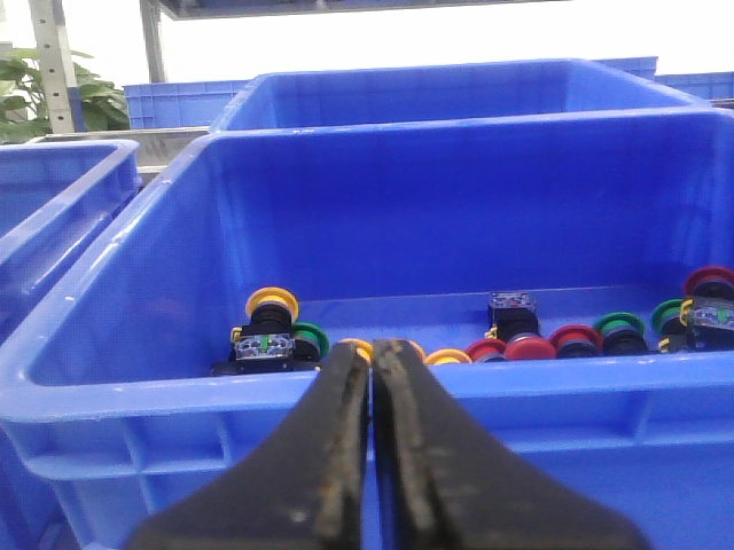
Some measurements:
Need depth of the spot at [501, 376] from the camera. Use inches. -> 7in
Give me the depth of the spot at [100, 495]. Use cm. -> 19cm
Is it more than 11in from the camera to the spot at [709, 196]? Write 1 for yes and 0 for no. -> 1
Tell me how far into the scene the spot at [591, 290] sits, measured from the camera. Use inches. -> 20in
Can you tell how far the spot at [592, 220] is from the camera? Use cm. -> 49cm
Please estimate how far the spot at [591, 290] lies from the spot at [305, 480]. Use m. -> 0.50m
